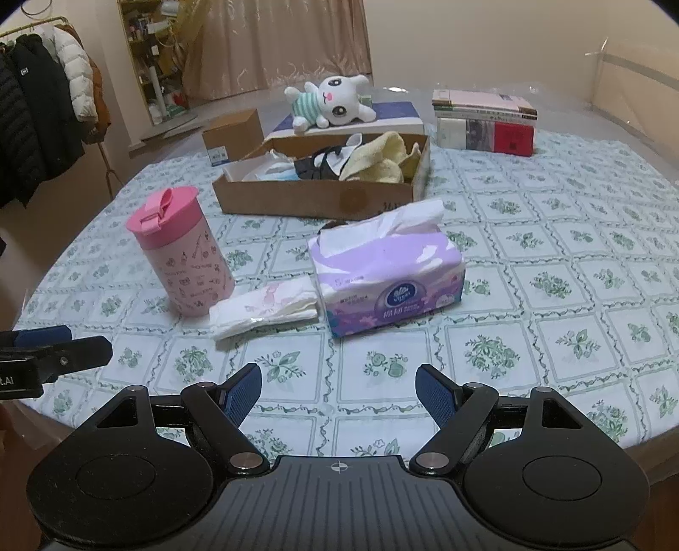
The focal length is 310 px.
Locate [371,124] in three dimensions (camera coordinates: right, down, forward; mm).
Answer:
(71, -351, 594)

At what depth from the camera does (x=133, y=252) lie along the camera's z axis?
486 mm

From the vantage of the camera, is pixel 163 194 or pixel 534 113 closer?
pixel 163 194

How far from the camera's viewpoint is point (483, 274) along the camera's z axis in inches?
12.88

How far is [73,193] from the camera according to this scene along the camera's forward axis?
3.753ft

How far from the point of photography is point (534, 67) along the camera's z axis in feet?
3.397

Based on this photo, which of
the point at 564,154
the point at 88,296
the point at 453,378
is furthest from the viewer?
the point at 564,154

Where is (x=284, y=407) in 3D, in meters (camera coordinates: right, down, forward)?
(-0.046, 0.099, 0.260)

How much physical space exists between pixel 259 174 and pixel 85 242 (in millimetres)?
479

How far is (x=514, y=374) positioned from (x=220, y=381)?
273 mm

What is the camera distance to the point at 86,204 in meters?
1.249

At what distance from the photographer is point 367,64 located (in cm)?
166.4

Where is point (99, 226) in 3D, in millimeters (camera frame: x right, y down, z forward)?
(-585, -162, 606)

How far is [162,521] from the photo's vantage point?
0.036 m

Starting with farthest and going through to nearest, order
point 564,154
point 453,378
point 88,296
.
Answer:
point 564,154, point 88,296, point 453,378

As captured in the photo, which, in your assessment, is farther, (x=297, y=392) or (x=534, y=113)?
(x=534, y=113)

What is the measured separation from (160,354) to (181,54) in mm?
2310

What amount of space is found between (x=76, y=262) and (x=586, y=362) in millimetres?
860

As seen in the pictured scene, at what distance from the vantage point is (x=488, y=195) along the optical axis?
0.443 m

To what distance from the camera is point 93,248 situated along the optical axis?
0.537m

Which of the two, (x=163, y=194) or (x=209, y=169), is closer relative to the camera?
(x=163, y=194)

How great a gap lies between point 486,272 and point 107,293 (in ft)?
1.810

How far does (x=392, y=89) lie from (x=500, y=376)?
4.053 feet
